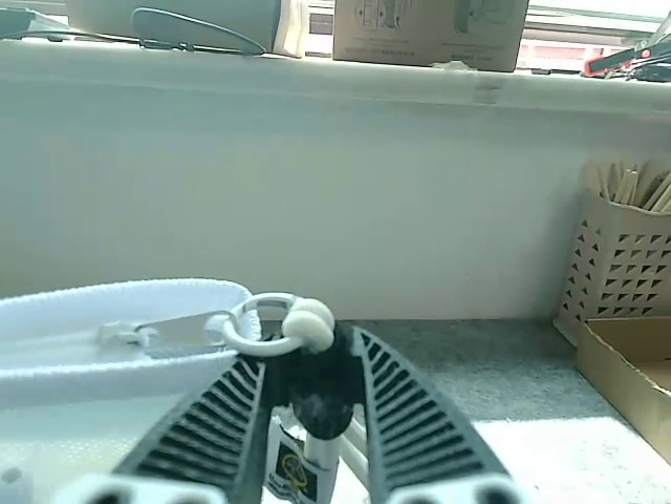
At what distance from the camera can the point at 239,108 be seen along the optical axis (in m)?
0.42

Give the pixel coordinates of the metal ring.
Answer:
[254,320]

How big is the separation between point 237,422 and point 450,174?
42.0 centimetres

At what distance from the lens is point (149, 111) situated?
1.342 feet

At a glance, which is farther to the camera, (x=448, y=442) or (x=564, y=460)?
(x=564, y=460)

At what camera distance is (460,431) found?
85 millimetres

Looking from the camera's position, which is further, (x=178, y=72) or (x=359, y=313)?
(x=359, y=313)

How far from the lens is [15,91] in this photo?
1.262 ft

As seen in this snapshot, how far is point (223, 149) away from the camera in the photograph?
43.3 cm

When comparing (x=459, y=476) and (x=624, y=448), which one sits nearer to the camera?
(x=459, y=476)

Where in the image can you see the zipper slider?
(158, 334)

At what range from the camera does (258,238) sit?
474 millimetres

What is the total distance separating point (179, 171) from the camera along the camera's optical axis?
0.43 metres

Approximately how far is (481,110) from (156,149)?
0.30 meters

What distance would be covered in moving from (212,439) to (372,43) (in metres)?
0.43

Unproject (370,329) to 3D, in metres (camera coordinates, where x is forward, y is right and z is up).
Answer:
(0.517, 0.025, -0.084)

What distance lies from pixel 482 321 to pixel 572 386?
12.6 cm

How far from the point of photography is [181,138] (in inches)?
16.66

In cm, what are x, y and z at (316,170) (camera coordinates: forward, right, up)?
(45.4, -3.0, 7.9)

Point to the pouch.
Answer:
[94,347]
